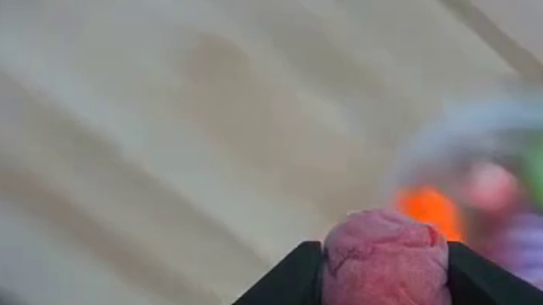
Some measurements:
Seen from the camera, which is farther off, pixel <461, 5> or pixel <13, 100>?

pixel <13, 100>

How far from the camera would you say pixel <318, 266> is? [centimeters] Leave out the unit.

9.0

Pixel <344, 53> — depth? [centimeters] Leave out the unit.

28.0

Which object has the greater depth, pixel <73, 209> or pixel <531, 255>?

pixel <73, 209>

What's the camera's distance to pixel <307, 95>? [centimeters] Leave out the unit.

29.1

